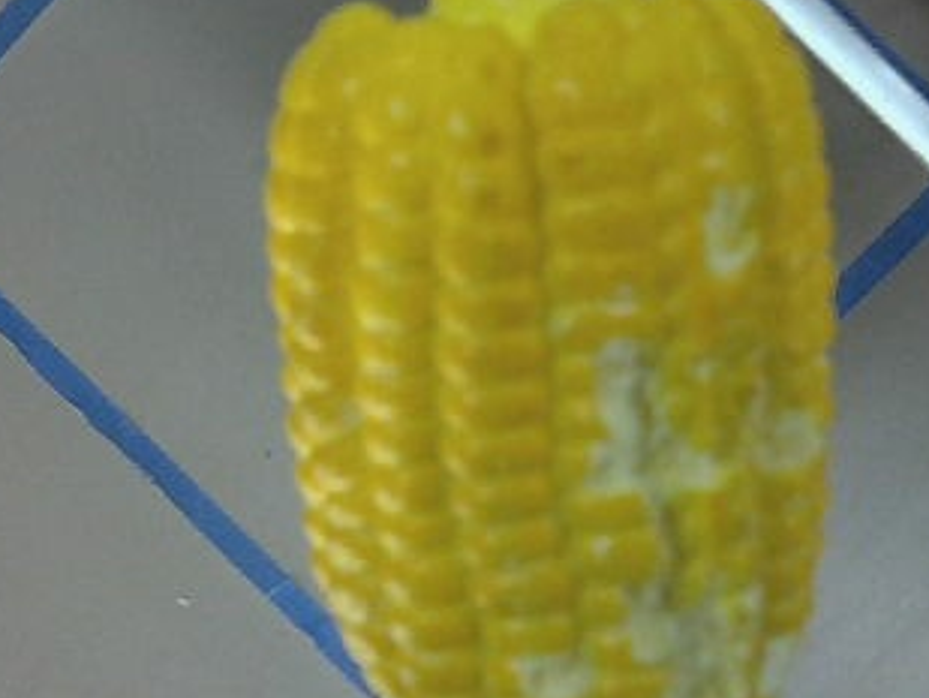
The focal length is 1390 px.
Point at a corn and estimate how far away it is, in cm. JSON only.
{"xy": [548, 224], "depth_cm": 11.0}
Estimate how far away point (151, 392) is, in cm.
43.7
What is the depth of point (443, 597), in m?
0.118
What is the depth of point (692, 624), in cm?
11.9
